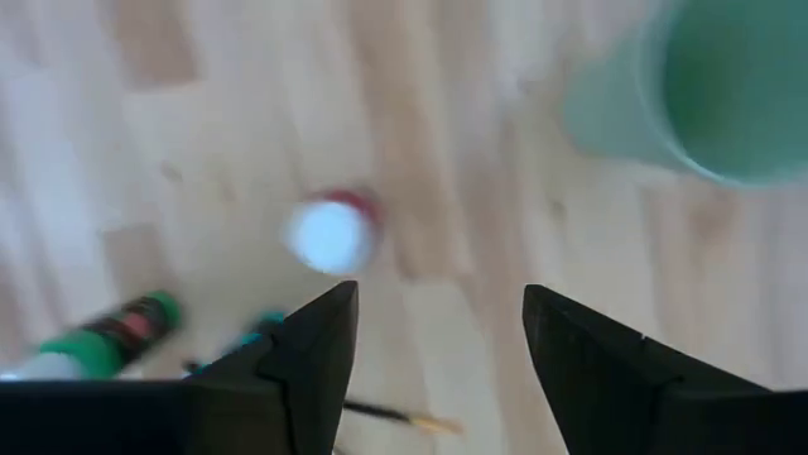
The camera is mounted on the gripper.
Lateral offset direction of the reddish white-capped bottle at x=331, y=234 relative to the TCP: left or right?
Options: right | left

left

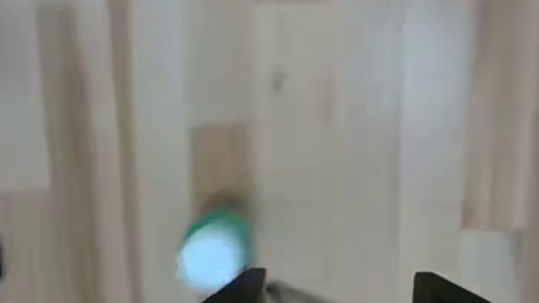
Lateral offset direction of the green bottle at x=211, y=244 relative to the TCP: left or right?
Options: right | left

left

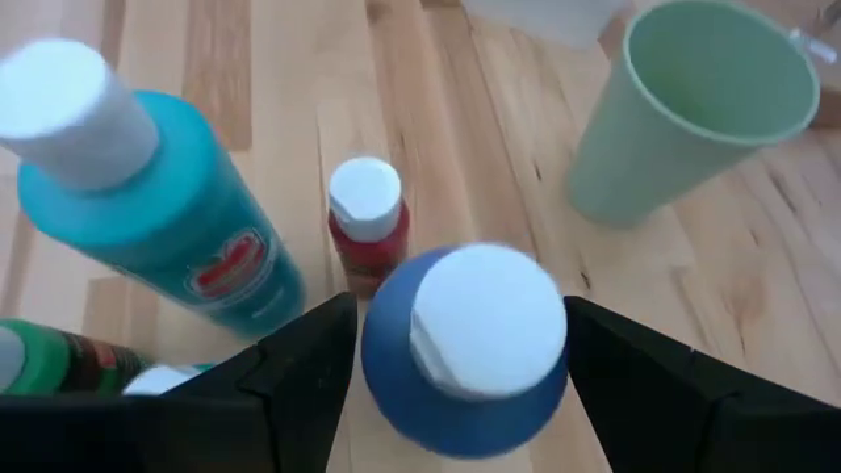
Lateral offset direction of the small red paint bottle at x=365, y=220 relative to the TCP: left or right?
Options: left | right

left

